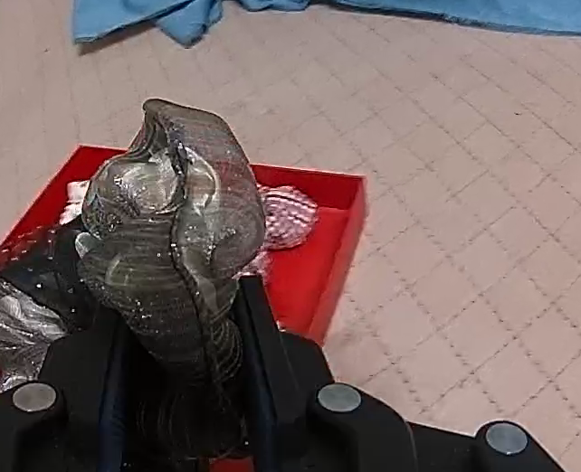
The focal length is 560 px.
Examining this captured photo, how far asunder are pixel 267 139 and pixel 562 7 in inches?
12.63

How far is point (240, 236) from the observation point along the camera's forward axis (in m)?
0.10

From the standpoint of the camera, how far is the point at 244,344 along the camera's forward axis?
0.09m

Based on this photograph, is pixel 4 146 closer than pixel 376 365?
No

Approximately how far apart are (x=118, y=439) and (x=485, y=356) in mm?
261

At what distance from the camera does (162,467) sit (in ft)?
0.34

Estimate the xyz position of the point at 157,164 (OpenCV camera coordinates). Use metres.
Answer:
(-0.025, -0.013, 0.101)

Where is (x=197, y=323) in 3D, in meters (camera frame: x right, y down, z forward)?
(-0.015, 0.015, 0.091)

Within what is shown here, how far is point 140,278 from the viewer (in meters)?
0.09

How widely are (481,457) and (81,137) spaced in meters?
0.49

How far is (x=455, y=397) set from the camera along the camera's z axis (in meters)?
0.29

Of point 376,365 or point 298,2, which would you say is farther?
point 298,2

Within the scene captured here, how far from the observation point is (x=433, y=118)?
16.53 inches

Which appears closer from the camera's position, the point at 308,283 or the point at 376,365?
the point at 376,365

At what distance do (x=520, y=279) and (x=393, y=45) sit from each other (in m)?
0.27

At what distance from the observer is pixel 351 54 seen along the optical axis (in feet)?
1.62

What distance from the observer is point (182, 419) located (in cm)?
9.7
